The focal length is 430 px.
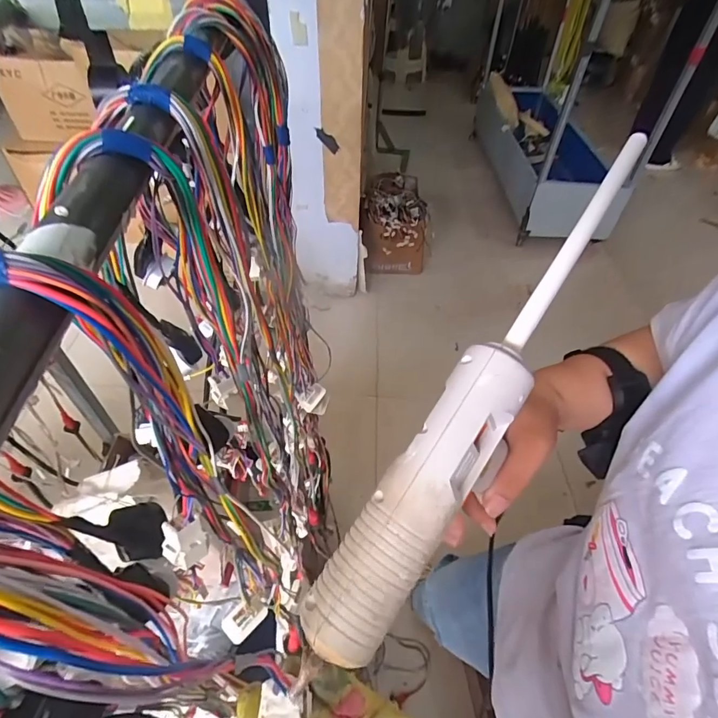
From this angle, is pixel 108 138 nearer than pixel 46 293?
No

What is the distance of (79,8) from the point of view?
43.4cm

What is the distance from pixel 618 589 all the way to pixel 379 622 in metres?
0.155

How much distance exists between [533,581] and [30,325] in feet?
1.533

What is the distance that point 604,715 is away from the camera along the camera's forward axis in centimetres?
24.5

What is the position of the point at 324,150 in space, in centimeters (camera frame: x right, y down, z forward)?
(-11.5, -69.7, 143.6)

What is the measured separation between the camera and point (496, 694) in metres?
0.404

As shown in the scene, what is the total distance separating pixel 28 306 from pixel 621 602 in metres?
0.321

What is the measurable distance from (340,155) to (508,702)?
1.482 m

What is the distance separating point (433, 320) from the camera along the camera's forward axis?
2.078 meters

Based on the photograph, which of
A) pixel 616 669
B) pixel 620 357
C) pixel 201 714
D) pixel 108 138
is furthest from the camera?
pixel 201 714

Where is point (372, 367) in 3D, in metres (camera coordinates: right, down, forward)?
(0.062, 0.040, 2.025)

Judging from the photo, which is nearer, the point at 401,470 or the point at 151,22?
the point at 401,470

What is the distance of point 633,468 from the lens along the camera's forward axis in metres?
0.267

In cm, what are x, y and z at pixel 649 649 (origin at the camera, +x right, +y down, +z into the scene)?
(15.1, 15.1, 22.4)

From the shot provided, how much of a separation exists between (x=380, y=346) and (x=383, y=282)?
0.303 meters

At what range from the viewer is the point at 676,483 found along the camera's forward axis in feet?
0.757

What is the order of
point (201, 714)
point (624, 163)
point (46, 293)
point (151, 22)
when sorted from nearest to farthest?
point (46, 293) → point (624, 163) → point (151, 22) → point (201, 714)

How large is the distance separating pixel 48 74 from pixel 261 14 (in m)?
1.106

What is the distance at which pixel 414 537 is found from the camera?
0.201m

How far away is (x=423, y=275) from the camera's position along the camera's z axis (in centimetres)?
203.2

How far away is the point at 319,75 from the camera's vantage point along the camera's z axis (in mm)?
1223

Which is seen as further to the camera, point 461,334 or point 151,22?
point 461,334
